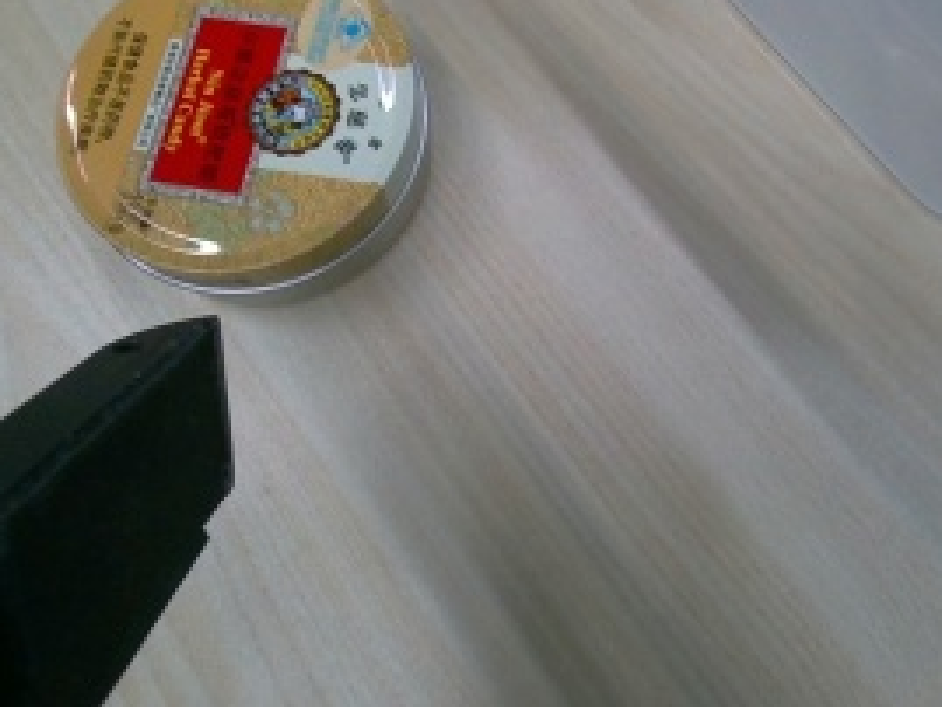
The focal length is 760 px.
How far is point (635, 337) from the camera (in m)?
0.154
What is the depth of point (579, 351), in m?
0.154
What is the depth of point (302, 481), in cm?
14.9
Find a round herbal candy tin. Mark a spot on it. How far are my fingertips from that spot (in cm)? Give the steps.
Where the fingertips would meet: at (577, 330), depth: about 11.2 cm
Round herbal candy tin: at (243, 110), depth: about 14.5 cm
Ahead = object depth - fingertip depth = 14.5 - 11.2 = 3.3 cm
Right of the fingertips: about -6.1 cm
Down from the fingertips: about -4.0 cm
Total distance = sqrt(ahead^2 + right^2 + down^2) = sqrt(3.3^2 + (-6.1)^2 + (-4.0)^2) = 8.0 cm
